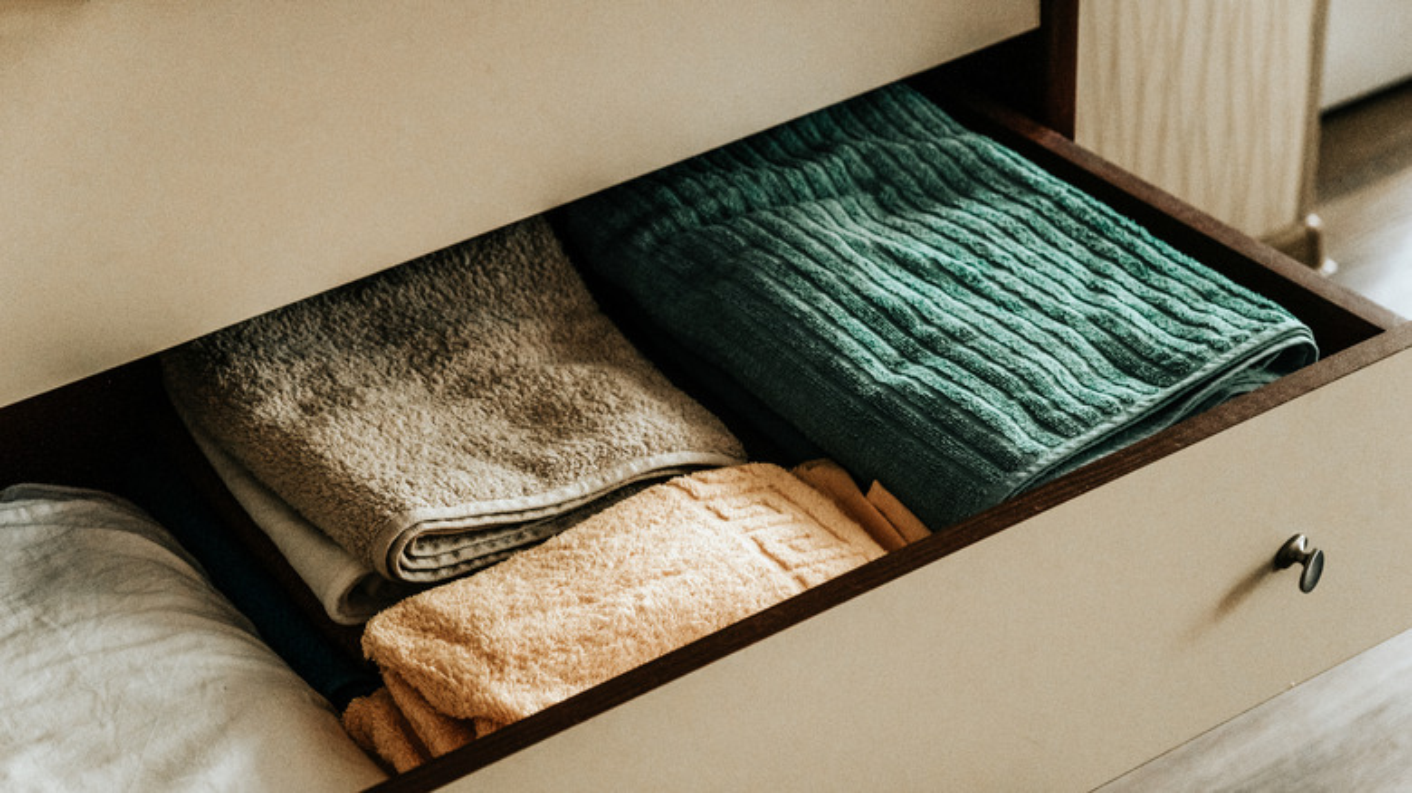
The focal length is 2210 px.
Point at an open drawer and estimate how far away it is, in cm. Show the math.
Location: (1047, 589)
Edge pixels: (395, 784), (1409, 422)
Size in pixels = √((1409 − 395)² + (784 − 422)²) = 1077 px
True size ≈ 51.4 cm
Distance = focal length × true size / size in pixels = 2210 × 51.4 / 1077 = 105.5 cm
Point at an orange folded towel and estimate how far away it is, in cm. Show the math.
Location: (612, 594)
Edge pixels: (388, 681), (837, 507)
Size in pixels = √((837 − 388)² + (681 − 507)²) = 482 px
True size ≈ 23.0 cm
Distance = focal length × true size / size in pixels = 2210 × 23.0 / 482 = 105.5 cm
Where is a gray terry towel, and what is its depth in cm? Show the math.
Location: (446, 408)
Edge pixels: (174, 402), (739, 446)
Size in pixels = √((739 − 174)² + (446 − 402)²) = 567 px
True size ≈ 30.1 cm
Distance = focal length × true size / size in pixels = 2210 × 30.1 / 567 = 117.3 cm
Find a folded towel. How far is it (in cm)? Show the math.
Location: (927, 299)
Edge pixels: (563, 212), (1302, 364)
Size in pixels = √((1302 − 563)² + (364 − 212)²) = 754 px
True size ≈ 40.5 cm
Distance = focal length × true size / size in pixels = 2210 × 40.5 / 754 = 118.7 cm
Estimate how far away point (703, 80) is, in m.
1.171
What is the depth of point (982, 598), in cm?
102.7
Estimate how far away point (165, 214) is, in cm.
104.9
